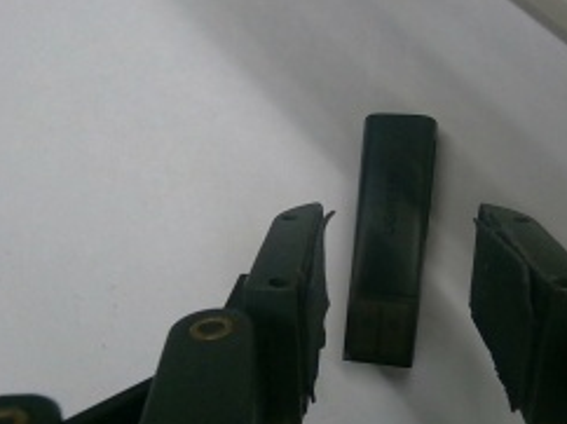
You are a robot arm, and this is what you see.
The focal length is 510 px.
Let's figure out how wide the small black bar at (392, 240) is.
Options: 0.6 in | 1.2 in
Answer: 0.6 in
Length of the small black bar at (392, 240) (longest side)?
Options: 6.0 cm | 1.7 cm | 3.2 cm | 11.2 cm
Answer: 6.0 cm
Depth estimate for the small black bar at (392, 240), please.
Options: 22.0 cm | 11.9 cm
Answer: 11.9 cm
